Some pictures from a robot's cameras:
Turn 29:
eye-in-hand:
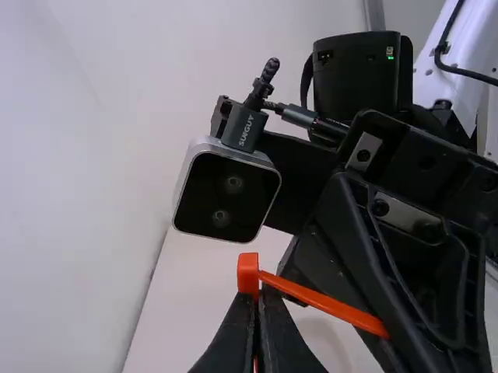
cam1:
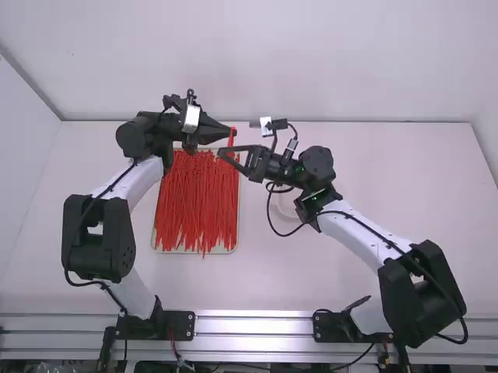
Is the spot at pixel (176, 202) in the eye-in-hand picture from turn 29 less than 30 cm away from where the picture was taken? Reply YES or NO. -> YES
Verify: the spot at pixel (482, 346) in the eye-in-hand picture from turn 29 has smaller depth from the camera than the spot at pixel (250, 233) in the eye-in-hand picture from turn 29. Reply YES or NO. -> YES
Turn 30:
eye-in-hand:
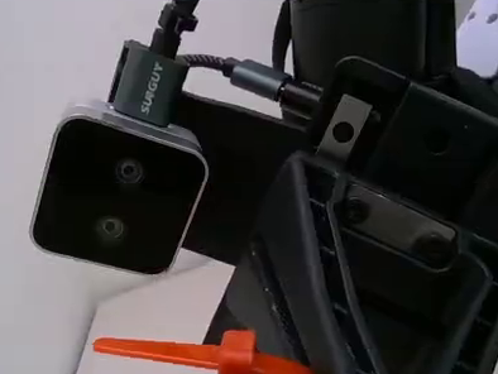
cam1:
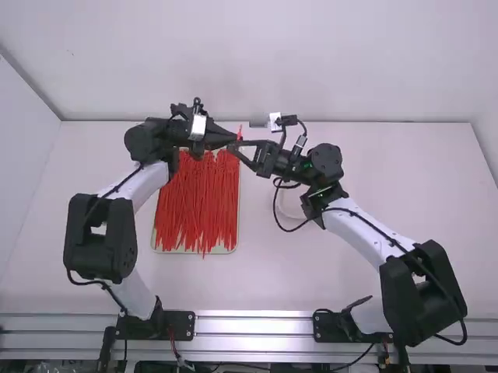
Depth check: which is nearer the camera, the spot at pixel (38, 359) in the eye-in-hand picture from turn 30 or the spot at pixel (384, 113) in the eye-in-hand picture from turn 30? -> spot at pixel (384, 113) in the eye-in-hand picture from turn 30
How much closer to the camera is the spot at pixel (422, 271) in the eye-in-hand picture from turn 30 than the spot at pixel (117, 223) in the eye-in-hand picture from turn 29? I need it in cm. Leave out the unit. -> 63.6
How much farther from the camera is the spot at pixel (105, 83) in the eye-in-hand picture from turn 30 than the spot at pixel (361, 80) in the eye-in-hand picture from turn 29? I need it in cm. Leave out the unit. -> 69.7
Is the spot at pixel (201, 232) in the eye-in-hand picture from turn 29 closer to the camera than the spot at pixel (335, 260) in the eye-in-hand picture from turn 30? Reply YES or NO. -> NO
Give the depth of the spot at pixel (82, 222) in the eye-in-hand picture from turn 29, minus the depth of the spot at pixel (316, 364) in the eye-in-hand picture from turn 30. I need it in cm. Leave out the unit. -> 54.6
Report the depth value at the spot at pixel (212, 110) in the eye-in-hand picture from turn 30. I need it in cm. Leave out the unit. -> 14.8
